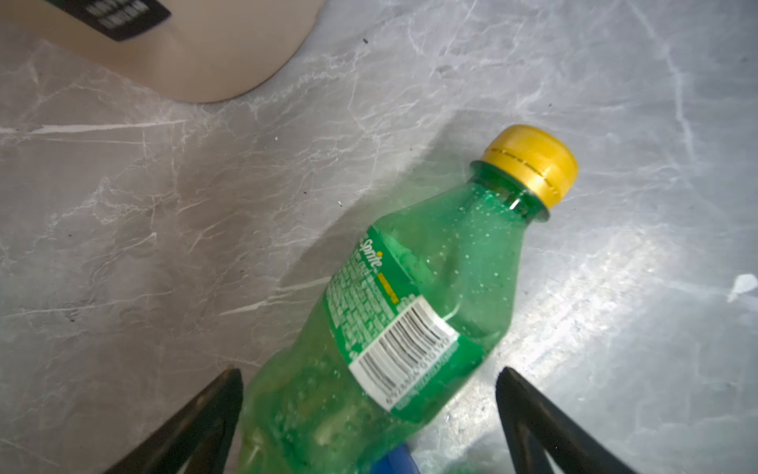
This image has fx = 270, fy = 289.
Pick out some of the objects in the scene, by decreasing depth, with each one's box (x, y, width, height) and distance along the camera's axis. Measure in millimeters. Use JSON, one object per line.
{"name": "beige cardboard container", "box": [0, 0, 325, 102], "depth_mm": 115}
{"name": "green Sprite bottle", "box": [238, 125, 340, 349], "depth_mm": 77}

